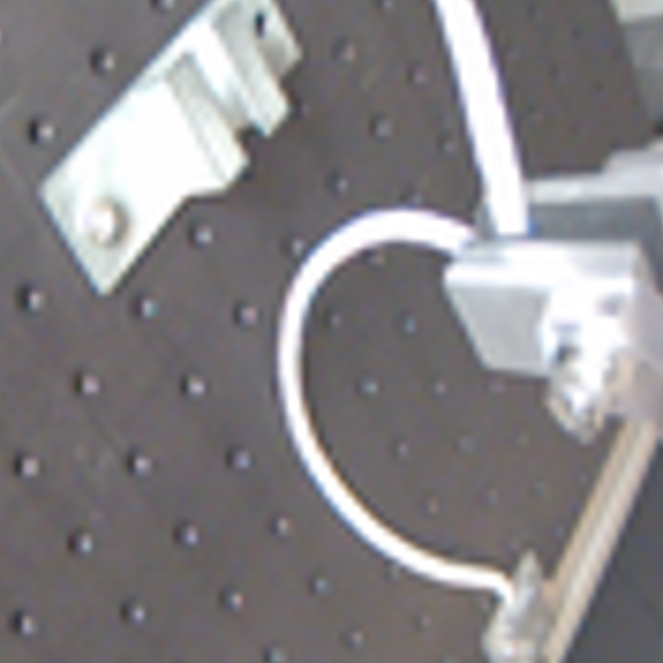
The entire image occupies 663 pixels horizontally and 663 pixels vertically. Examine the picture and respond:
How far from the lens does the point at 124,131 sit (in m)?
0.224

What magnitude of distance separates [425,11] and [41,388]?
0.575 ft

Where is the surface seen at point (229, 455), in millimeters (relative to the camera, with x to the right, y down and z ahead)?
(-33, 30, 257)

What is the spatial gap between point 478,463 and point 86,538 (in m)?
0.166

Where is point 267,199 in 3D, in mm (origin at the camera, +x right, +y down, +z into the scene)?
(-21, -32, 257)

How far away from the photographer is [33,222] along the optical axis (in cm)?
21.2

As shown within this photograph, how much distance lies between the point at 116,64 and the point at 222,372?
7.9cm

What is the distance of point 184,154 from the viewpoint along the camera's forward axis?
21.9 centimetres

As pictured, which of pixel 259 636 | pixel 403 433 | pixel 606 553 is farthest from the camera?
pixel 606 553

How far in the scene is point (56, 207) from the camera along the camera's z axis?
213 millimetres

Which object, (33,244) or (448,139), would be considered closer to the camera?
(33,244)

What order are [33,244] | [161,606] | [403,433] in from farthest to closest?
[403,433]
[161,606]
[33,244]

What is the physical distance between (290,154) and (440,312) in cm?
8.2

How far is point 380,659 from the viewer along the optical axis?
30.0 centimetres

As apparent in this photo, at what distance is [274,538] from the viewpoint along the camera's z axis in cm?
26.7

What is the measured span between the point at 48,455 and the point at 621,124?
11.65 inches

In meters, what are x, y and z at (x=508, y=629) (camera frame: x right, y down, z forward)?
(0.077, 0.098, 0.336)

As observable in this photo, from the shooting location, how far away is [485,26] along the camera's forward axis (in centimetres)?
31.5

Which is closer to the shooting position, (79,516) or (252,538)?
(79,516)

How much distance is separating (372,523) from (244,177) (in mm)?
105

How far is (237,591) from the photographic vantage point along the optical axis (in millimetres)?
259

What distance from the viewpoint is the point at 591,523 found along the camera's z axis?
37.5cm

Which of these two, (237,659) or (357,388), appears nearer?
(237,659)
